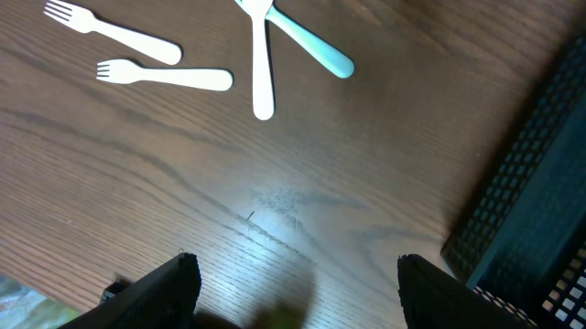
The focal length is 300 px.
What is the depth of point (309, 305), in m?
0.34
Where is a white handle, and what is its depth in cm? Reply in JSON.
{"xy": [157, 48], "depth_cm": 33.0}
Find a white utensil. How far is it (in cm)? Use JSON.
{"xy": [119, 71], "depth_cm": 33.6}
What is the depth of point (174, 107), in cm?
33.4
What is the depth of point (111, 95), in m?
0.34
